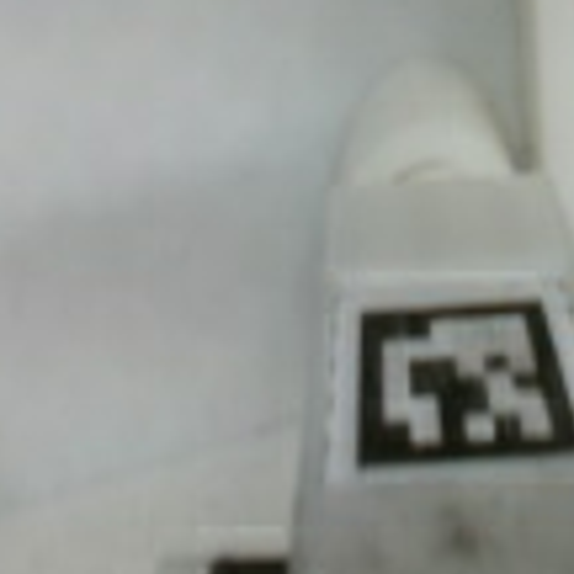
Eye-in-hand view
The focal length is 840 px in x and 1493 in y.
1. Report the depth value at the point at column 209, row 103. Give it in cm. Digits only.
16.5
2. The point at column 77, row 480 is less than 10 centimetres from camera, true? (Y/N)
N
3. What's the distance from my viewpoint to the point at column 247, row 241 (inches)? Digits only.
6.6
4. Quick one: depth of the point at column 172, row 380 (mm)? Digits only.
177
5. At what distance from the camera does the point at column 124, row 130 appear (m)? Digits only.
0.168
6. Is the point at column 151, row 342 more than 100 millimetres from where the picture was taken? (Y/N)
Y
